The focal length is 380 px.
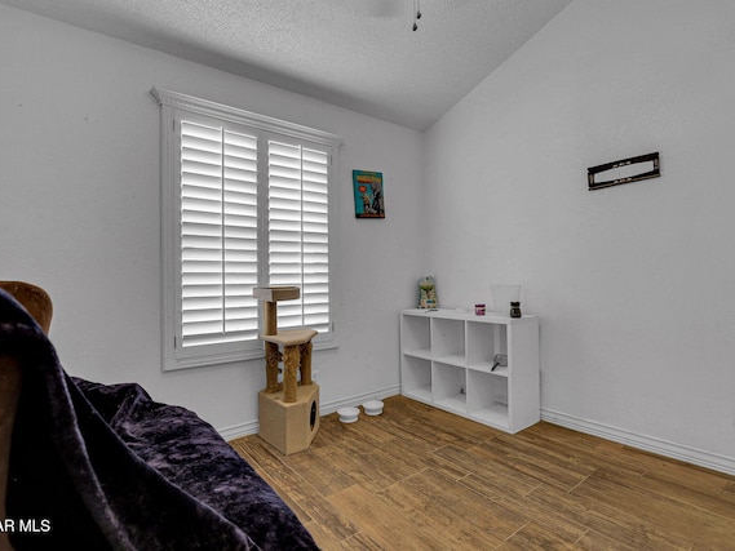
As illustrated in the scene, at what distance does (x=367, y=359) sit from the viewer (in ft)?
10.6

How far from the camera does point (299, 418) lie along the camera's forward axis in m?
2.33

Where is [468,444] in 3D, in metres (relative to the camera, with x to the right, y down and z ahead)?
(0.64, 1.07, 2.41)

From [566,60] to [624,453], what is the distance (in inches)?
102

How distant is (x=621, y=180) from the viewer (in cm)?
238

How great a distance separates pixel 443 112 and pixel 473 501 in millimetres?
3069

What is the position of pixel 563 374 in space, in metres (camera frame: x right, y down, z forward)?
(1.39, 0.70, 2.67)

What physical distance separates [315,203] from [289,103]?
2.47ft

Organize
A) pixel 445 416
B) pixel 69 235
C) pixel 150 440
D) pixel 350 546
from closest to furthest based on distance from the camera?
pixel 150 440
pixel 350 546
pixel 69 235
pixel 445 416

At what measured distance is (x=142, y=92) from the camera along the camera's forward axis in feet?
7.41

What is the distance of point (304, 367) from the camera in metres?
2.65

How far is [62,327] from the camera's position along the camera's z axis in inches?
79.1

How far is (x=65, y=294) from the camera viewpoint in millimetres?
2019

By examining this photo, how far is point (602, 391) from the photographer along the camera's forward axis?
247 cm

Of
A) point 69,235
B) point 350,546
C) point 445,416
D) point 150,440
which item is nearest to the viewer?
point 150,440

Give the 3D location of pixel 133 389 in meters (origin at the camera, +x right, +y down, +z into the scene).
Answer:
(-0.89, 0.43, 1.47)

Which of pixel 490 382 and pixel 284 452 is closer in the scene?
pixel 284 452

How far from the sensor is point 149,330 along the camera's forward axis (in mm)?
2253

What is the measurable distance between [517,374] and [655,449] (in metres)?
0.84

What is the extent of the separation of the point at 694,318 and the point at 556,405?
40.9 inches

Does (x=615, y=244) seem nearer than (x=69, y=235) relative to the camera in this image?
No

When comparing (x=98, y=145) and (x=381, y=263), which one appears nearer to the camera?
(x=98, y=145)

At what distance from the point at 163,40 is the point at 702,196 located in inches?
125
